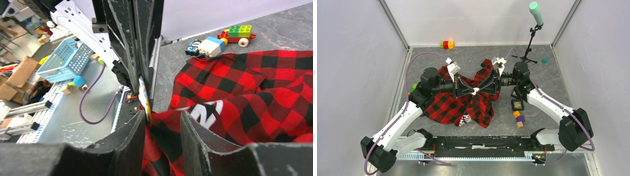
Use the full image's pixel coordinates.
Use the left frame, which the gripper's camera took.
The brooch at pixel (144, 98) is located twenty-one millimetres from the end effector's fingertips.
